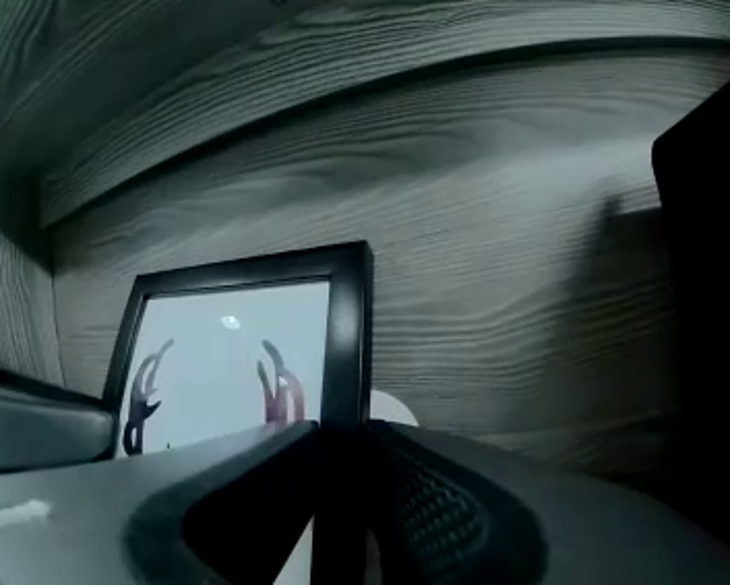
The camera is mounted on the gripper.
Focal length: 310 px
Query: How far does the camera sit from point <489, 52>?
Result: around 111 millimeters
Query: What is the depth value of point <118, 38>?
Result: around 104 millimeters
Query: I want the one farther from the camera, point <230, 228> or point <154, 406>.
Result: point <230, 228>
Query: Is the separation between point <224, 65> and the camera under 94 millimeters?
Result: no
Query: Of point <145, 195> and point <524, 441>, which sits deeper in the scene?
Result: point <145, 195>
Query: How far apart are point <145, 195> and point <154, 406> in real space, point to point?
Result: around 141 millimeters
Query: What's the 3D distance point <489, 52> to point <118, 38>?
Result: around 184 millimeters
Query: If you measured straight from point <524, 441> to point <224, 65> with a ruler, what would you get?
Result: around 243 millimeters
